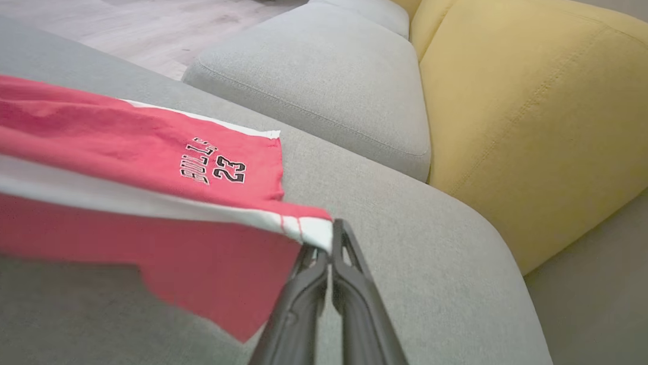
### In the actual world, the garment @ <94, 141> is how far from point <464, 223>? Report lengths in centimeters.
45.2

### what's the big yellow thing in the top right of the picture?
a sofa back cushion

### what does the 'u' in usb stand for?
universal

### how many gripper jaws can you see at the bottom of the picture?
there are two gripper jaws.

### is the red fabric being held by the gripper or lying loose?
it's being held by the gripper at one edge.

